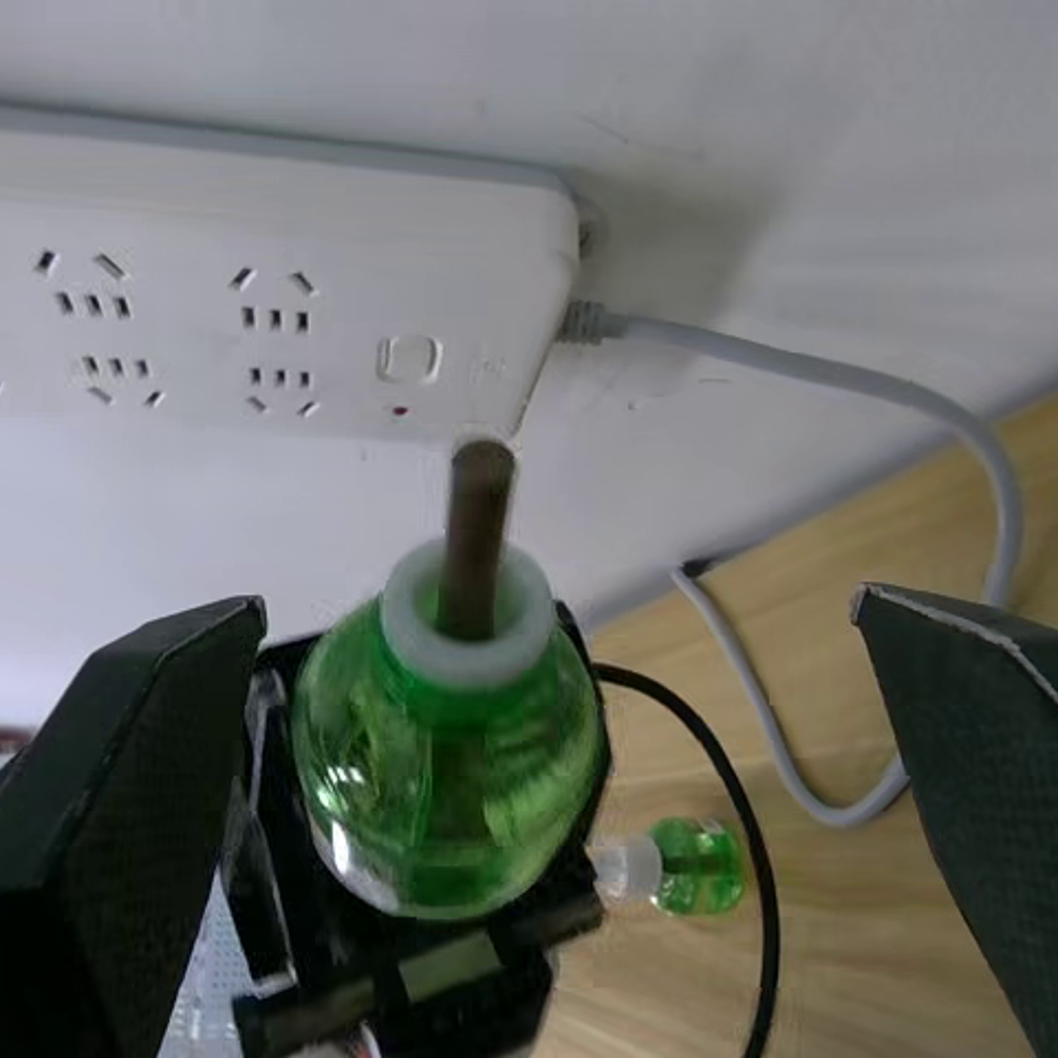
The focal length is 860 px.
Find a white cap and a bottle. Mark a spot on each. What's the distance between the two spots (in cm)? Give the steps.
White cap: at (631, 865), depth ≈ 40.3 cm
Bottle: at (679, 865), depth ≈ 39.0 cm
Offset in the image plane ≈ 2.1 cm
Depth offset = 40.3 - 39.0 = 1.3 cm
Straight-line distance = sqrt(offset in the image plane^2 + depth offset^2) = sqrt(2.1^2 + 1.3^2) = 2.5 cm
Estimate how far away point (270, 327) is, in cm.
21.5
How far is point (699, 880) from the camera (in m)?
0.379
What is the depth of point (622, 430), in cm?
31.8
